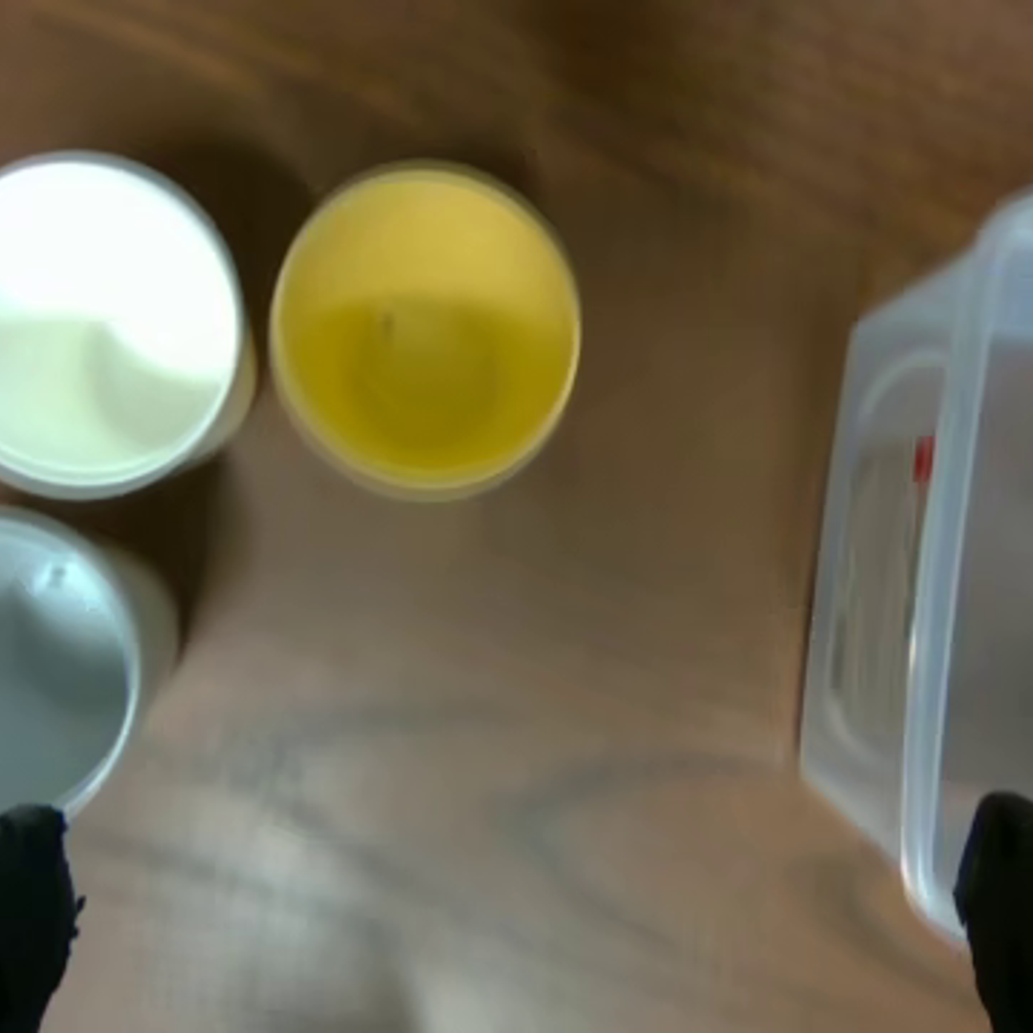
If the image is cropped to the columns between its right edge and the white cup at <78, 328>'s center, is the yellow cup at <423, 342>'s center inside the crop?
yes
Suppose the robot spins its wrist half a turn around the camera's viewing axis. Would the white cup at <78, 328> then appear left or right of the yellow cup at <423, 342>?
right
